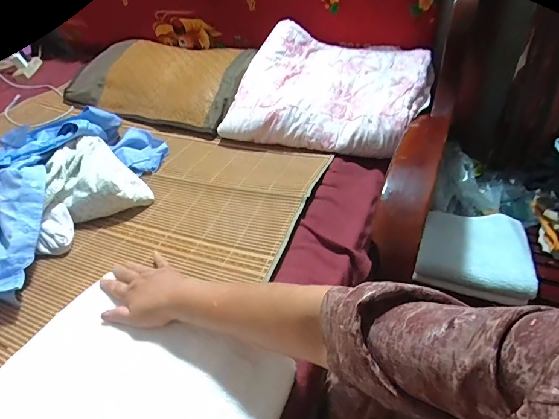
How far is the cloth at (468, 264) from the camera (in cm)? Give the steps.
Opposite edges: (413, 276), (537, 276)
True size: about 22.7 cm
Size in the image = 537 - 413 = 124 px
Focal length: about 370 px
Distance from the camera = focal length * true size / size in the image = 370 * 22.7 / 124 = 67.7 cm
